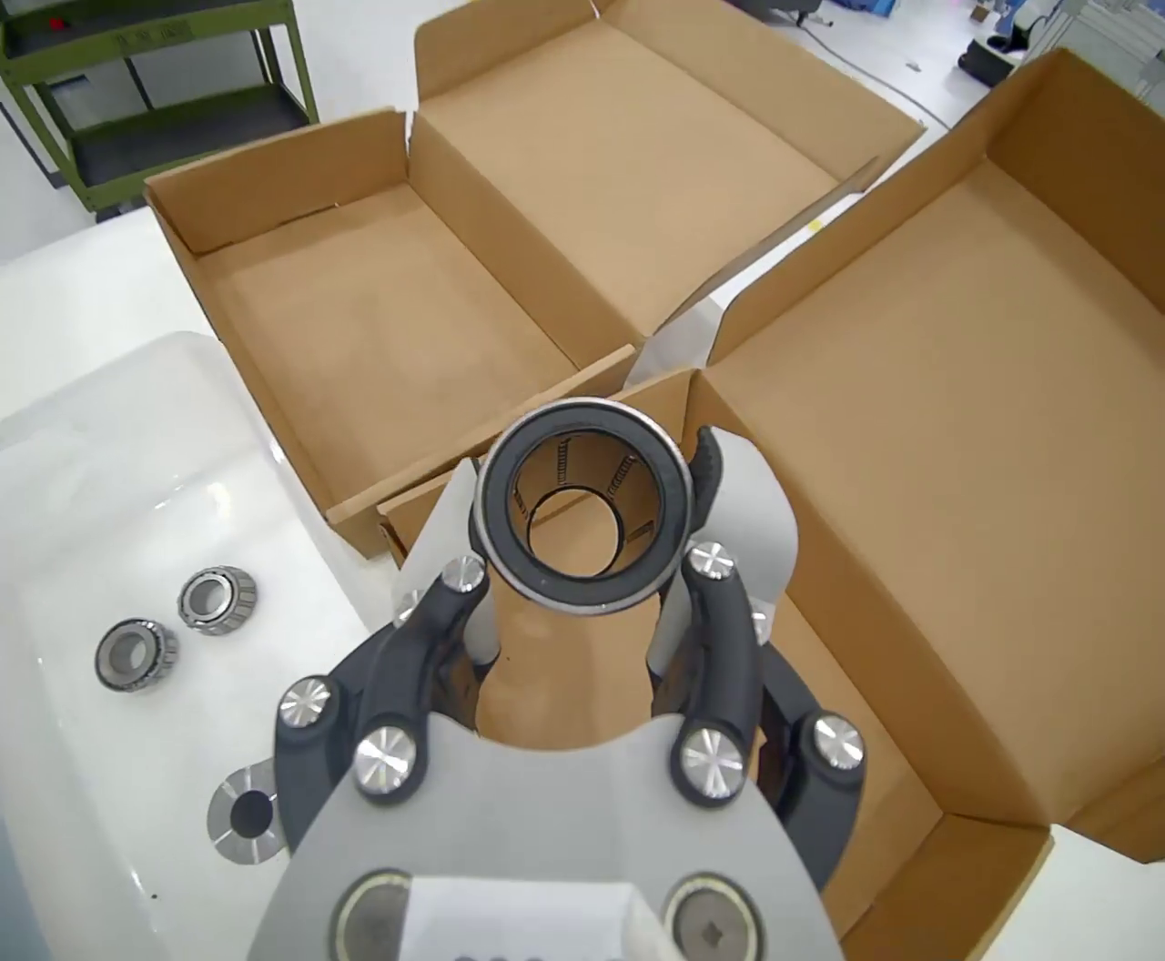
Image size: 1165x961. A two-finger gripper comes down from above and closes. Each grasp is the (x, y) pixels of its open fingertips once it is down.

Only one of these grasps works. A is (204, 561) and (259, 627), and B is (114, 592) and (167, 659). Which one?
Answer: A

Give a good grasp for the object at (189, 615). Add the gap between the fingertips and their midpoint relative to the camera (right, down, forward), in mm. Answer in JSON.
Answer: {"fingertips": [[199, 654], [245, 550]], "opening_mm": 59, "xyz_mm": [-198, 79, 240]}

